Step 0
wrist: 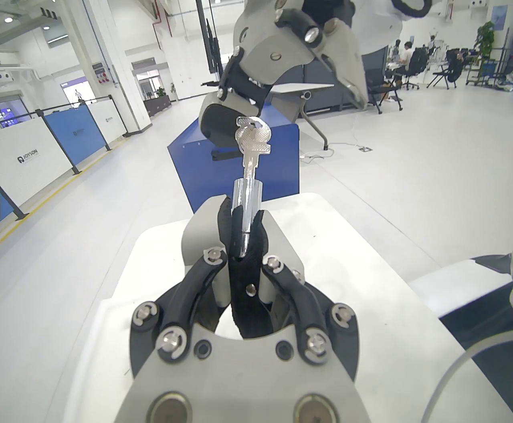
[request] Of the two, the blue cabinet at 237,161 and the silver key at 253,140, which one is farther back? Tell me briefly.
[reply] The blue cabinet.
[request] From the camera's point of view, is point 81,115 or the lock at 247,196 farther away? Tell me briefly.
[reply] Probably point 81,115.
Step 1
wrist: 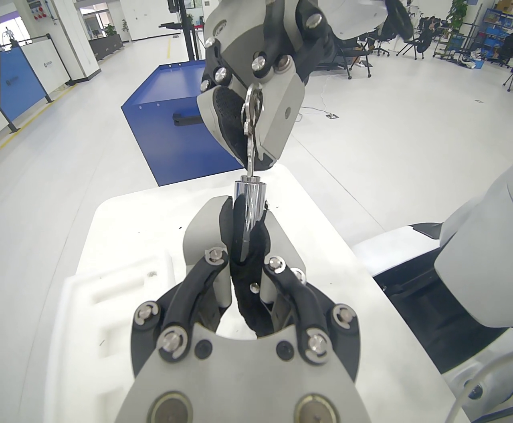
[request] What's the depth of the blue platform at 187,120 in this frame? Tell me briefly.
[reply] It's about 54 centimetres away.
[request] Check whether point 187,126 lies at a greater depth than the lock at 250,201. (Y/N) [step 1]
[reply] Y
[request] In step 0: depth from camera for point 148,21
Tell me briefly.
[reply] Point 148,21 sits about 549 centimetres away.
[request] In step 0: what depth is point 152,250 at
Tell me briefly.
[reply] It's roughly 54 centimetres from the lens.
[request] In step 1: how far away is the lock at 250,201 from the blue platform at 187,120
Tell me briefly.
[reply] 52 centimetres or so.
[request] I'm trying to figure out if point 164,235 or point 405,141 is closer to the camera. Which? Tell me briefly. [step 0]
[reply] Point 164,235, I think.
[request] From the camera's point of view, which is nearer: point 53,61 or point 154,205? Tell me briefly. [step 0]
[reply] Point 154,205 is nearer.
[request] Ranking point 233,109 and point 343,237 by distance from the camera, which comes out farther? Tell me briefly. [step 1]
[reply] The more distant is point 343,237.
